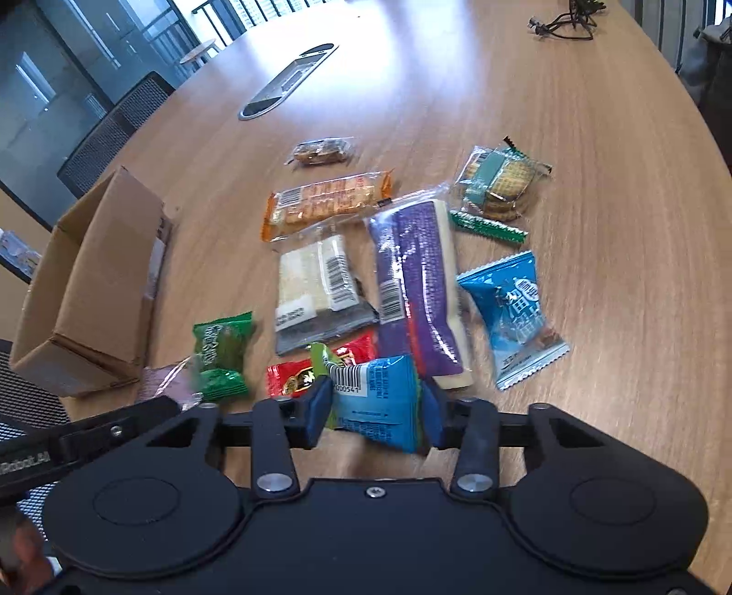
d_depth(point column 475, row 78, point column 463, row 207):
9.3 centimetres.
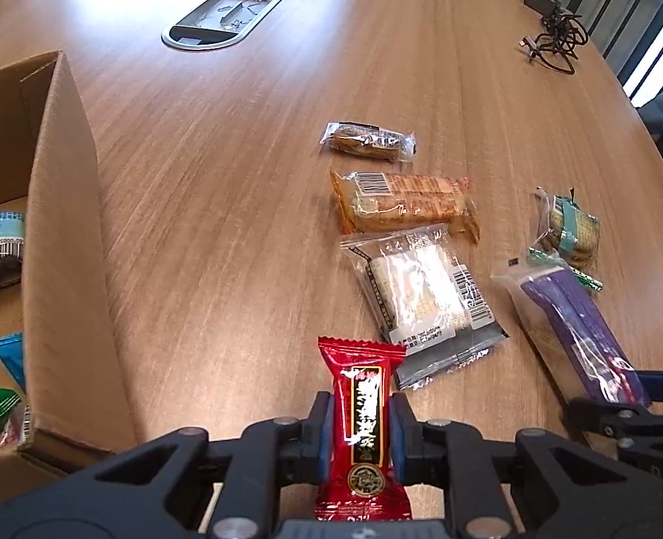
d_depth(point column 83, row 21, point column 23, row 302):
29.4 centimetres.
